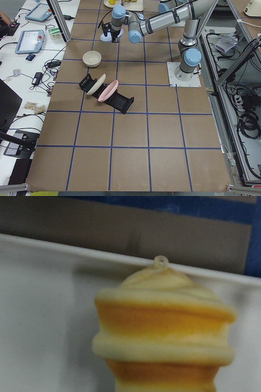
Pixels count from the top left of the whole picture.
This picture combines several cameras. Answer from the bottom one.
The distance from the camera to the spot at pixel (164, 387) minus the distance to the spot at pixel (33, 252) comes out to -40 mm.
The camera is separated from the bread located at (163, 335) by 111 mm.
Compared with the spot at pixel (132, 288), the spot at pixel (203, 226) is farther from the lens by 28 mm.
